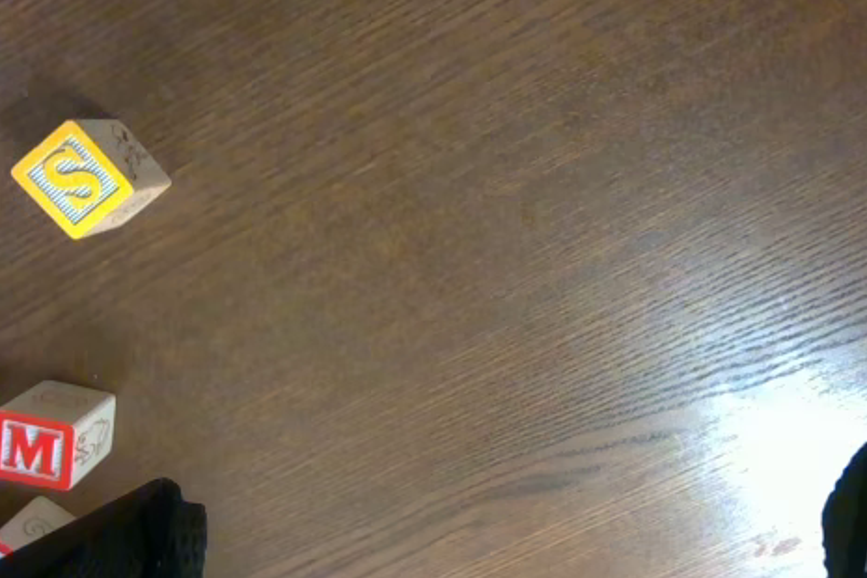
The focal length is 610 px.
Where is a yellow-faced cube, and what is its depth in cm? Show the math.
Location: (90, 176)
Edge pixels: (47, 214), (135, 138)
Size in pixels = √((135 − 47)² + (214 − 138)²) = 116 px
Real size ≈ 4.1 cm
Distance = focal length × real size / size in pixels = 610 × 4.1 / 116 = 21.6 cm
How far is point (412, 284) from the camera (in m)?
0.254
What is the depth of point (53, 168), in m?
0.204
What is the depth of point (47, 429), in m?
0.231
